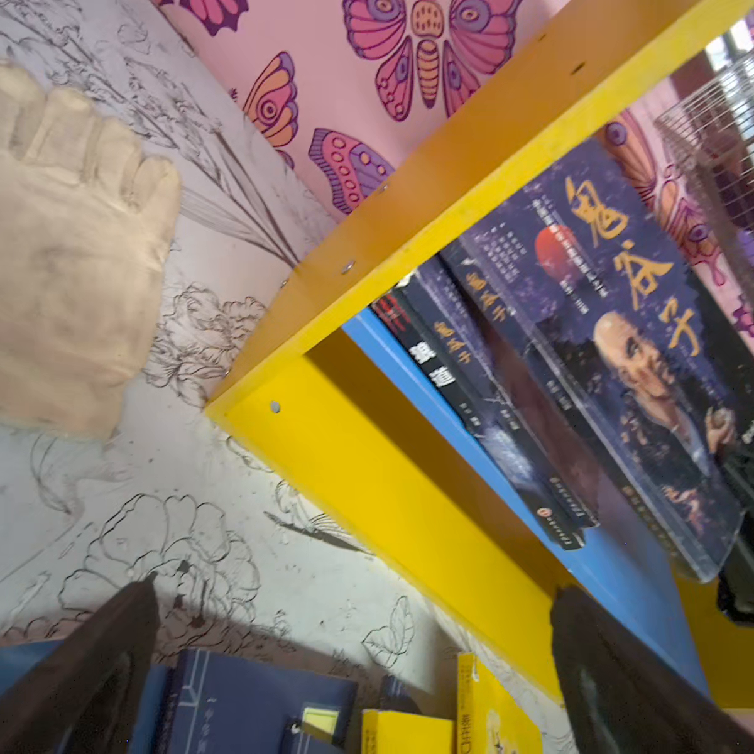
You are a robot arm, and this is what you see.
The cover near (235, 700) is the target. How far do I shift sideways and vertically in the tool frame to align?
55 mm to the left, 140 mm down.
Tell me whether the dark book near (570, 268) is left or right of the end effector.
Right.
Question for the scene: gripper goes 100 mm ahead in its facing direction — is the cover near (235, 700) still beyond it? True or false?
False.
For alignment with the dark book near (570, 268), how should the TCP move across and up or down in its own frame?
124 mm to the right, 29 mm up.
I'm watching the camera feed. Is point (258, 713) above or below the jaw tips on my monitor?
Below.
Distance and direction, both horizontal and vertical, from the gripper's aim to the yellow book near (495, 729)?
110 mm to the right, 283 mm down.
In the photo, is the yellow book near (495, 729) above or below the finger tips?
Below.
